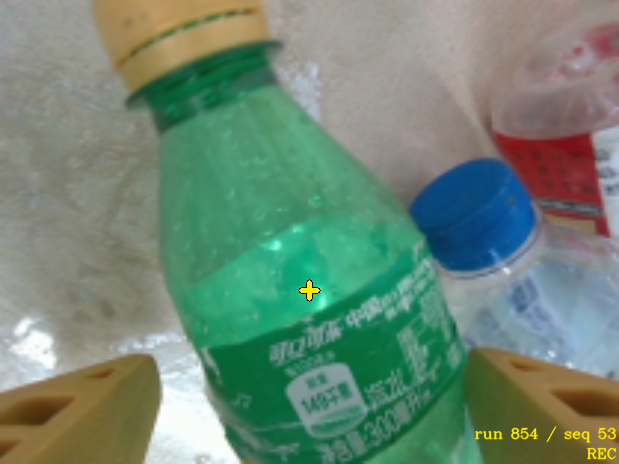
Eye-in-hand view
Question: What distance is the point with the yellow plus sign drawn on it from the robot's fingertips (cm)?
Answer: roughly 4.3 cm

